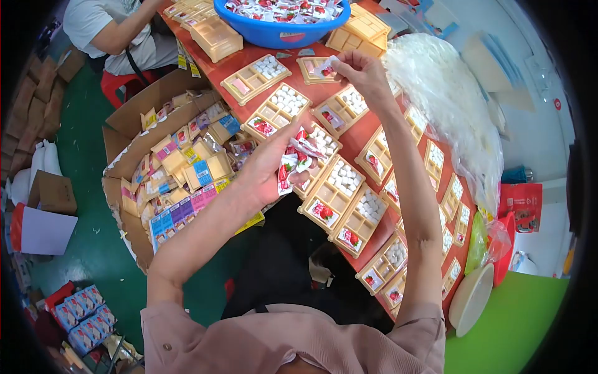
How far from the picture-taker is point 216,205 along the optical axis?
9.56 inches

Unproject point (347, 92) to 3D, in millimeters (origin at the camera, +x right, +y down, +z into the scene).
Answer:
(127, -215, 379)

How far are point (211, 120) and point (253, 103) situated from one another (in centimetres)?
20.3

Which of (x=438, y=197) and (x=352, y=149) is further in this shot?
(x=438, y=197)

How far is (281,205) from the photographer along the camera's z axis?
0.52 m

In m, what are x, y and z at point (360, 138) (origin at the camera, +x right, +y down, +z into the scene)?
(0.148, -0.106, 0.383)

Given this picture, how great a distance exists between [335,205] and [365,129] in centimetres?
18.2

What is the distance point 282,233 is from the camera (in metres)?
0.51

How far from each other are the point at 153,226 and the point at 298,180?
1.590 ft

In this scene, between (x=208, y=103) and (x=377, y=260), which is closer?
(x=377, y=260)

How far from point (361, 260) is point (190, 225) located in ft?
1.09

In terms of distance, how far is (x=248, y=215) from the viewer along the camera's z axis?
254 mm

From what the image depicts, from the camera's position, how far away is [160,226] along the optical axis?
46.0 cm

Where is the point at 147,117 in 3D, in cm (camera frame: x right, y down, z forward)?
(-68.3, -33.8, 67.2)

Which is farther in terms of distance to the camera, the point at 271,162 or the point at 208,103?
the point at 208,103

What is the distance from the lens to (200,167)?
1.599ft

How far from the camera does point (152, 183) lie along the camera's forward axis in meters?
0.51

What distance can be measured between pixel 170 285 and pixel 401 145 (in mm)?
428

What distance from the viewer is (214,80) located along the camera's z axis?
1.133ft

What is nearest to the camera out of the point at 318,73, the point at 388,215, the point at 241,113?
the point at 318,73

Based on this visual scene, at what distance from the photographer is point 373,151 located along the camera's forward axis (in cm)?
37.7

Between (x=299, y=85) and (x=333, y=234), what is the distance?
0.32m

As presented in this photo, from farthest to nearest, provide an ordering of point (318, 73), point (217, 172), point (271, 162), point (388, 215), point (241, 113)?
point (217, 172)
point (388, 215)
point (241, 113)
point (318, 73)
point (271, 162)
